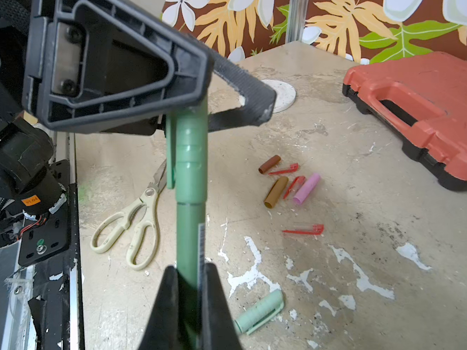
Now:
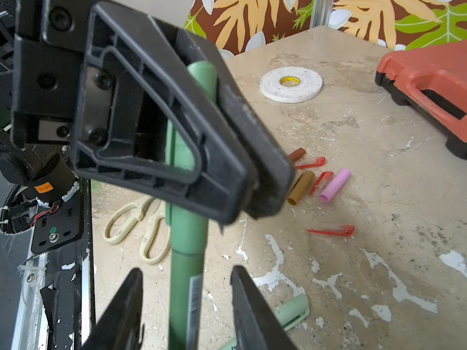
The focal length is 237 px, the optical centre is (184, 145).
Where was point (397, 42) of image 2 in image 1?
[362, 56]
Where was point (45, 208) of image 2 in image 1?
[32, 221]
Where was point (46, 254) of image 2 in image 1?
[33, 266]
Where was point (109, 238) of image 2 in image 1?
[96, 247]
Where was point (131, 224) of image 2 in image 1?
[118, 233]
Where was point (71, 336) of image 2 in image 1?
[60, 344]
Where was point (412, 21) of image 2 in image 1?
[374, 38]
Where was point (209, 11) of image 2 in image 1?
[191, 28]
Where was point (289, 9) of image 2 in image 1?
[265, 26]
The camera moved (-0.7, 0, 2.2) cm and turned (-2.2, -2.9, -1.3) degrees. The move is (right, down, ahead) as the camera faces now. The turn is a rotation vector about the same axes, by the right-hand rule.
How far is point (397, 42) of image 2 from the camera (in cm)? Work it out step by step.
Same point in image 1: (362, 56)
Lens distortion: small, but non-square pixels can throw off triangulation
Depth ≈ 56.1 cm
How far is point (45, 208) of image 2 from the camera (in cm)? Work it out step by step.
Same point in image 1: (32, 221)
Lens distortion: small, but non-square pixels can throw off triangulation
Depth ≈ 37.8 cm
